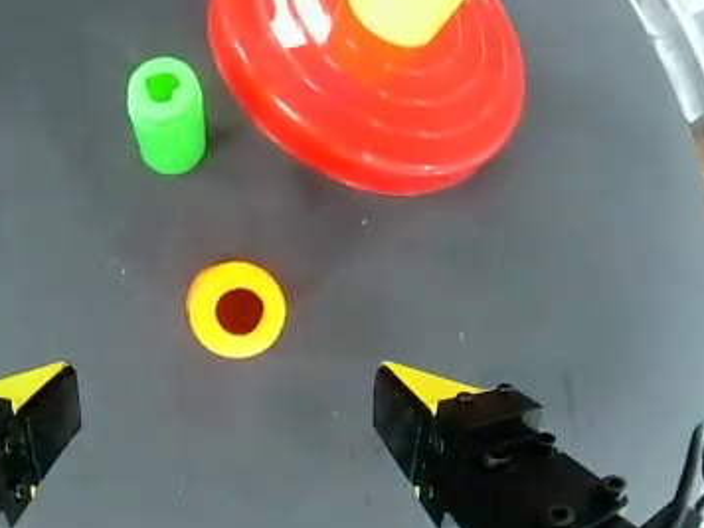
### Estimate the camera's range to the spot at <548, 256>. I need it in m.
Approximately 0.227 meters

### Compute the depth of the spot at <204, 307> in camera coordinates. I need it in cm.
Approximately 11.0 centimeters

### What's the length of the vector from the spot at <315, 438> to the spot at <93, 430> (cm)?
Approximately 9.6 centimeters

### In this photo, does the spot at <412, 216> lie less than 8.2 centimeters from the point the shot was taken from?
No

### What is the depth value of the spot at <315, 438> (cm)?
Approximately 17.5 centimeters

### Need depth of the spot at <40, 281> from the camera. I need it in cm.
Approximately 13.6 centimeters

